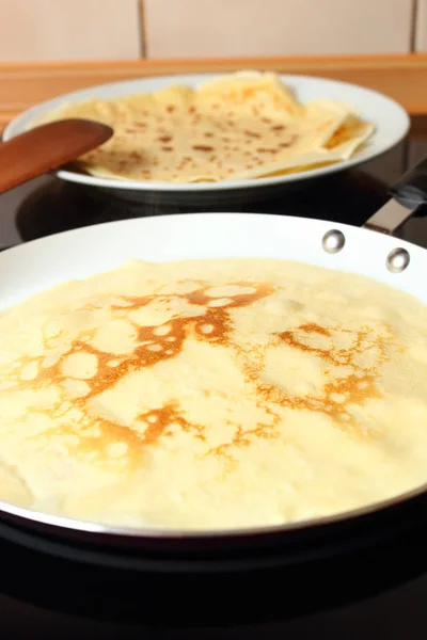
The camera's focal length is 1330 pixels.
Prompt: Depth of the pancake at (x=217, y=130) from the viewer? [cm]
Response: 87.2

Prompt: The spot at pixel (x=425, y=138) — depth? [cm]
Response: 90.0

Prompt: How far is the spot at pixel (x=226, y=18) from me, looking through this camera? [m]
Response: 1.035

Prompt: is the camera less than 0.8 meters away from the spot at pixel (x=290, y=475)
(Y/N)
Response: Y

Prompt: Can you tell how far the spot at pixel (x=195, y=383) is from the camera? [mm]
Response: 578

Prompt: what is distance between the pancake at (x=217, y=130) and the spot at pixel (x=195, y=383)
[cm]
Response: 33.1

